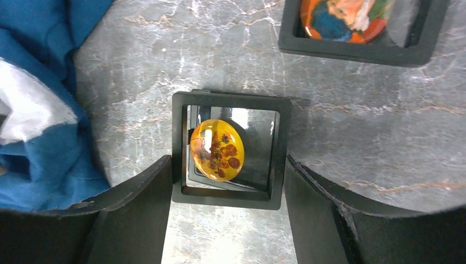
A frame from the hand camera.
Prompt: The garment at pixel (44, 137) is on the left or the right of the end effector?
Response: Left

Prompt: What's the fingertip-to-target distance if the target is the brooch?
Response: 1.6 cm

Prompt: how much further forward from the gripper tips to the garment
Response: 2.8 cm

